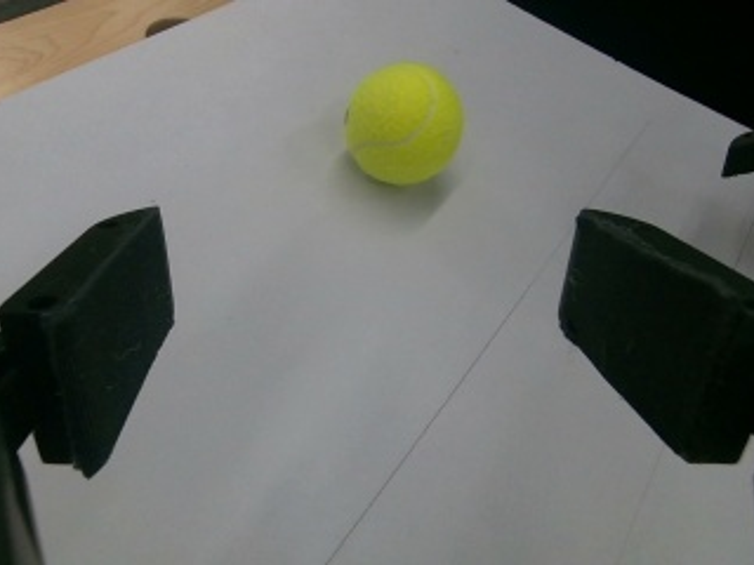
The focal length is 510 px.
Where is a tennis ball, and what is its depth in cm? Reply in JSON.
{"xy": [406, 107], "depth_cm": 26.0}
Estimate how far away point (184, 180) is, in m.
0.285
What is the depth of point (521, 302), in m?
0.276
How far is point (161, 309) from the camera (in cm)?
9.9
